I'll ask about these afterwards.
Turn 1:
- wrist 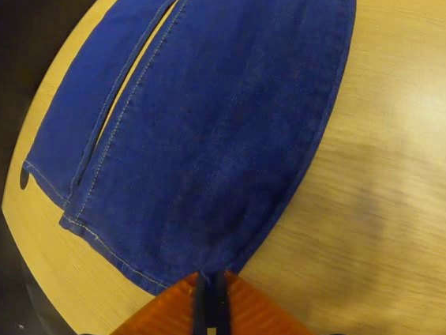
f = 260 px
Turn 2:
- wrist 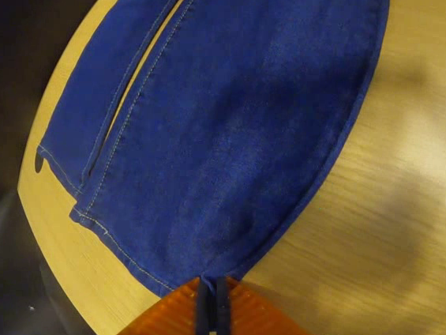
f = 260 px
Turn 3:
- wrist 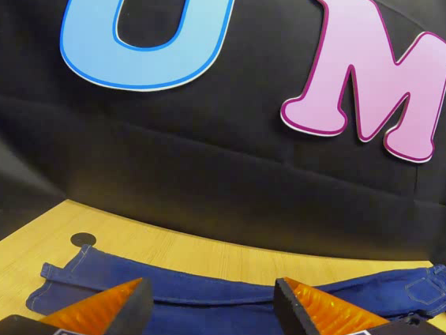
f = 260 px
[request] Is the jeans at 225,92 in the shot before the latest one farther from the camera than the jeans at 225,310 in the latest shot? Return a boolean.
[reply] false
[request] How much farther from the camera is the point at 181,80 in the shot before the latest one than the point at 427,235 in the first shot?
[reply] 8.8 cm
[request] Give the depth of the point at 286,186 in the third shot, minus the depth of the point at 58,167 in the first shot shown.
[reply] 18.3 cm
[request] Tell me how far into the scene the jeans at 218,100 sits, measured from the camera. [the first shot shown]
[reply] 16.9 cm
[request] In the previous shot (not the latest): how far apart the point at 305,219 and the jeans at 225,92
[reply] 9.8 cm
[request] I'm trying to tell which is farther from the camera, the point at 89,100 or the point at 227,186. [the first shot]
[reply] the point at 89,100
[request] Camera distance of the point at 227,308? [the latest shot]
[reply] 36.0 cm
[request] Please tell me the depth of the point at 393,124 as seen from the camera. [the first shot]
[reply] 10.9 cm
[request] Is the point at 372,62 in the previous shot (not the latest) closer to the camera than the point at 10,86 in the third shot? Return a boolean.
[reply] true
